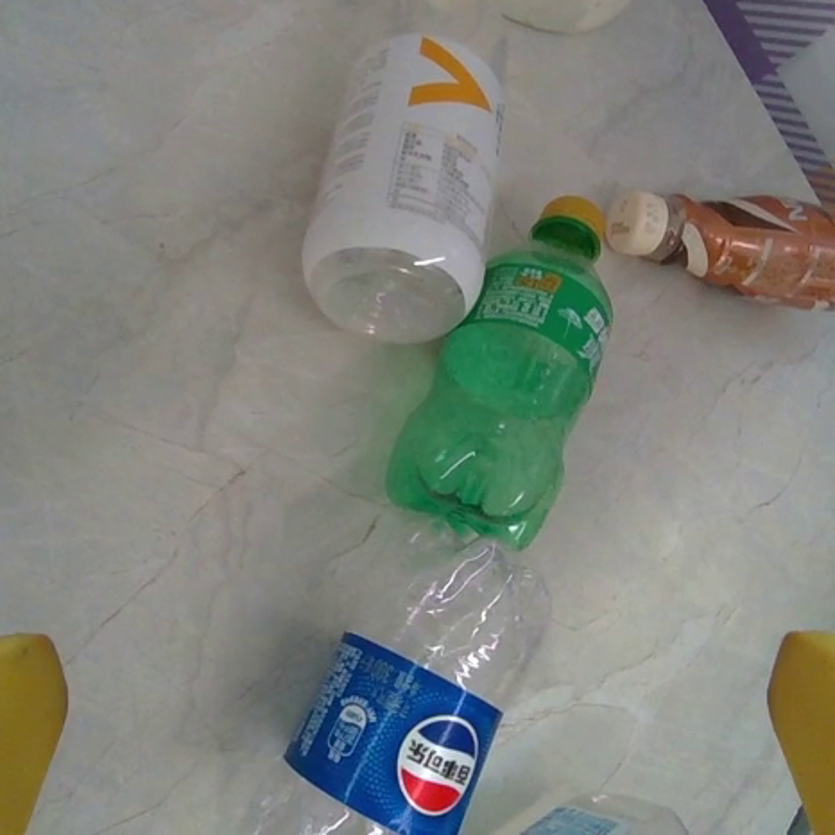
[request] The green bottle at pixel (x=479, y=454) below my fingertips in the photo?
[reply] No.
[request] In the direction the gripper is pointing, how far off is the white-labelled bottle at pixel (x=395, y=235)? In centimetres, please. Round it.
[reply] 16
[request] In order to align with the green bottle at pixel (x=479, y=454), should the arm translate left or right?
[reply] right
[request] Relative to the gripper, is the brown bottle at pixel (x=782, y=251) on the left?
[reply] No.
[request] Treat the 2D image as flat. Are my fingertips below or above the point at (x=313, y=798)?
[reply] Above.
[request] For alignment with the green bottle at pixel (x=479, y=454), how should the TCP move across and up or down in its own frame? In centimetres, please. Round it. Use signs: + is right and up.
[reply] 2, -5
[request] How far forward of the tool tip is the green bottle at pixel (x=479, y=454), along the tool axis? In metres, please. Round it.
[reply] 0.14
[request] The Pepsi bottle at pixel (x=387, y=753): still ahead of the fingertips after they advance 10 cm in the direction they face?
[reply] No.
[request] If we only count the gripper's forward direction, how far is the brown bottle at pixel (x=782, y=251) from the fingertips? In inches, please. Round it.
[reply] 12
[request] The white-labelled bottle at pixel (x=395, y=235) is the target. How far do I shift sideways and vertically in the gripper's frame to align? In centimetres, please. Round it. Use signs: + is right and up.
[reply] -1, 2
